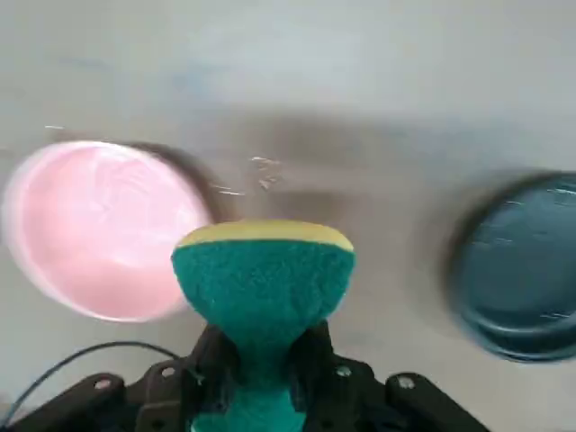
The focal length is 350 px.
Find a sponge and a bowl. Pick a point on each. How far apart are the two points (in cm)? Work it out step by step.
Sponge: at (263, 288), depth ≈ 12.1 cm
Bowl: at (103, 229), depth ≈ 27.2 cm
Gap across the image ≈ 13.8 cm
Depth gap = 27.2 − 12.1 = 15.1 cm
Total distance = √(gap across the image² + depth gap²) = √(13.8² + 15.1²) = 20.5 cm
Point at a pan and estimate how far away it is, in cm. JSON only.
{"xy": [518, 265], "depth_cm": 28.7}
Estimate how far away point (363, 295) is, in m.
0.31
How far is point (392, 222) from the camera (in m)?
0.28
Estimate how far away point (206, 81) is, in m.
0.25
